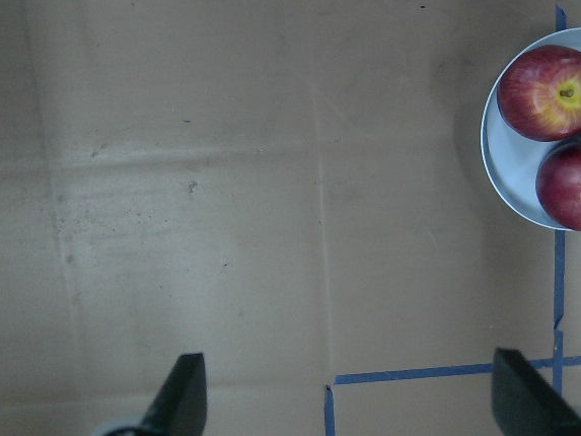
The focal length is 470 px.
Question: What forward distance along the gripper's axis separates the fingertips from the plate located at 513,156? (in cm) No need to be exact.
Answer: It's 29 centimeters.

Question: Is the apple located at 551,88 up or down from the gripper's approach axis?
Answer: To aim directly at the apple located at 551,88, the end effector must shift, in its own frame, up.

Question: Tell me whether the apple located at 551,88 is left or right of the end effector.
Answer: For the apple located at 551,88, it's right.

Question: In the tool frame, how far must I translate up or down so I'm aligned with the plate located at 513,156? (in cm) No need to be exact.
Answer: For the arm to point straight at the plate located at 513,156, its up/down shift in gripper coordinates is 7 centimeters up.

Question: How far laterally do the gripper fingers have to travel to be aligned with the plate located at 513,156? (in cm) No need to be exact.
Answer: Roughly 18 centimeters to the right for the plate located at 513,156.

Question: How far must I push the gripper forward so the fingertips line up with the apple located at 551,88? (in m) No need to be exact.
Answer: Close to 0.22 meters.

